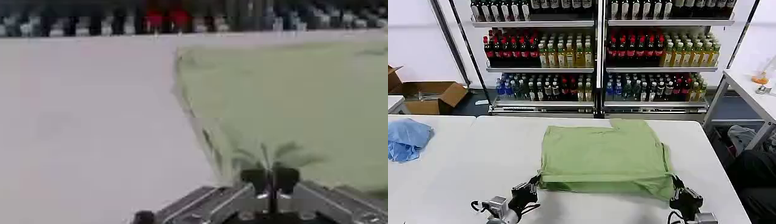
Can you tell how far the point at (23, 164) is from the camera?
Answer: Roughly 0.325 meters.
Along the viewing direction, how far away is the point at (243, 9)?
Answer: Roughly 1.242 meters.
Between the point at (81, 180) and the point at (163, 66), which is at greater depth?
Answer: The point at (163, 66).
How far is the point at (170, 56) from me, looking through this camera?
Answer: Roughly 0.515 meters.
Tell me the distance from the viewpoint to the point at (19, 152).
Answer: Roughly 0.338 meters.
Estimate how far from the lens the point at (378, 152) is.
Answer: Roughly 0.305 meters.
